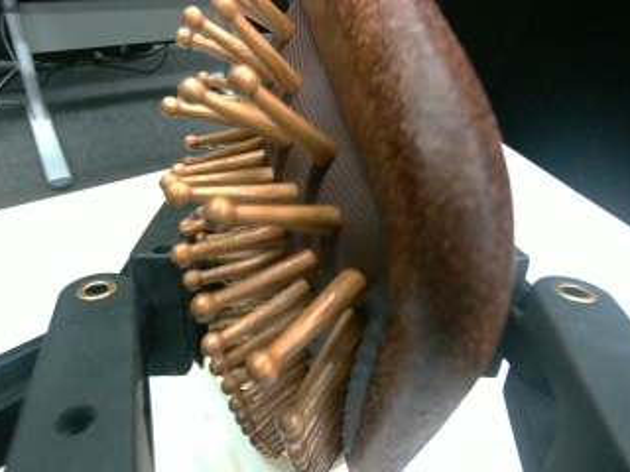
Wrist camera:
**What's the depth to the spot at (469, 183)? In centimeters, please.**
Roughly 5.4 cm.

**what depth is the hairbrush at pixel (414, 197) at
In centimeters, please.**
Roughly 5.6 cm.

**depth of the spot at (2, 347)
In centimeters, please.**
Roughly 24.3 cm.

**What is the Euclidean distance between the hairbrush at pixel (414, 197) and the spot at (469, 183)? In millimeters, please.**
Roughly 7 mm.

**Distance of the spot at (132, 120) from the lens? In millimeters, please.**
Roughly 1602 mm.

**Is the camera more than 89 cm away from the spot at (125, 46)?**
Yes.

